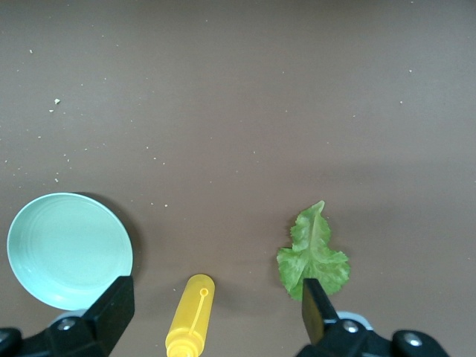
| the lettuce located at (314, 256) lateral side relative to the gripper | right |
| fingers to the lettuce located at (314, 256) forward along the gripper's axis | 29 cm |
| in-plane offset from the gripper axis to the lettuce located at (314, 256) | right by 13 cm, down by 10 cm |
